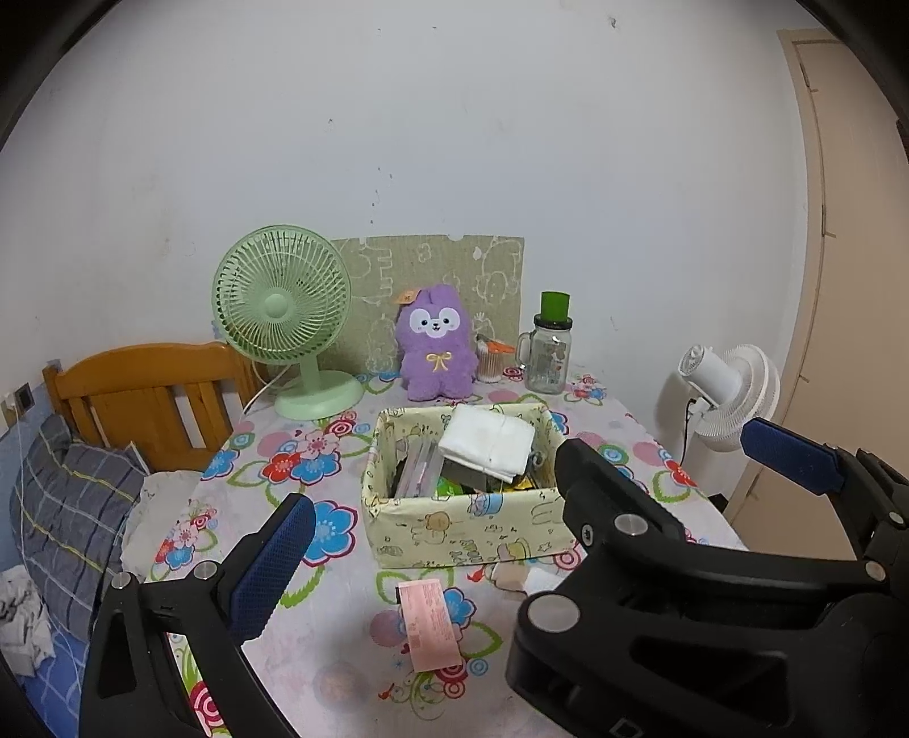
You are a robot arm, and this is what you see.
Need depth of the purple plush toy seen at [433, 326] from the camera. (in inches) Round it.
Roughly 24 inches from the viewpoint.

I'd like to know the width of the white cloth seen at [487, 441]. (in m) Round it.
Just about 0.09 metres.

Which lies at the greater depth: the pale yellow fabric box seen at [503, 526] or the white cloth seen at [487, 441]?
My answer is the white cloth.

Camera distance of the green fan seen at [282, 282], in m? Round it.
Its depth is about 0.42 metres.

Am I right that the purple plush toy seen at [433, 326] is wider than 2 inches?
yes

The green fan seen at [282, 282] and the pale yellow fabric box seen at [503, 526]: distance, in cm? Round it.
Best guess: 41 centimetres.

